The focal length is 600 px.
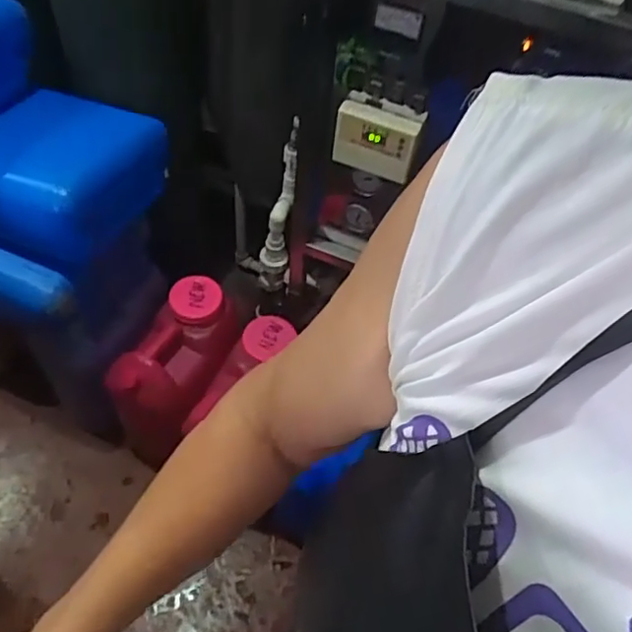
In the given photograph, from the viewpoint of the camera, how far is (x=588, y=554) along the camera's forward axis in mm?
217

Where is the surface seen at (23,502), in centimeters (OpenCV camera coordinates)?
(-71.4, 45.5, 146.2)

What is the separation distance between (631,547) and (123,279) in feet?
4.162

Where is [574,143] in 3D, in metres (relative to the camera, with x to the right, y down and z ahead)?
(0.097, -0.065, 0.226)

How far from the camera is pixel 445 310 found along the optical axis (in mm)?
260

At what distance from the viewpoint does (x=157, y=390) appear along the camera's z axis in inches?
52.30

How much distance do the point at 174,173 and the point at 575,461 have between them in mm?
1510

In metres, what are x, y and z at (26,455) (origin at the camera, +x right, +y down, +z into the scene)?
(-0.754, 0.363, 1.561)

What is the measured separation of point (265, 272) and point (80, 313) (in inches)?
16.51

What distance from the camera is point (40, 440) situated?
5.180 feet

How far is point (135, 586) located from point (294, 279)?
0.953m

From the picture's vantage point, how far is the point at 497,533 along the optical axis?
245 mm

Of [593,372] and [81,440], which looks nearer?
[593,372]

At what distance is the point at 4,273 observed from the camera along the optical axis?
44.31 inches

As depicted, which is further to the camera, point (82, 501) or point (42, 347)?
point (82, 501)

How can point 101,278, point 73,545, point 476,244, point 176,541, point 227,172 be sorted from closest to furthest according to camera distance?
point 476,244
point 176,541
point 101,278
point 73,545
point 227,172

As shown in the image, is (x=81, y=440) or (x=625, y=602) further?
(x=81, y=440)

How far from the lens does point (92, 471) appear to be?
1.537 m

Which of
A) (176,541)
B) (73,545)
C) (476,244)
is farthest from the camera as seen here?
(73,545)

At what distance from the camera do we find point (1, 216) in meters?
1.048

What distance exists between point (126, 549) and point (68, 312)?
30.78 inches

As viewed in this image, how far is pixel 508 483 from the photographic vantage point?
0.792ft
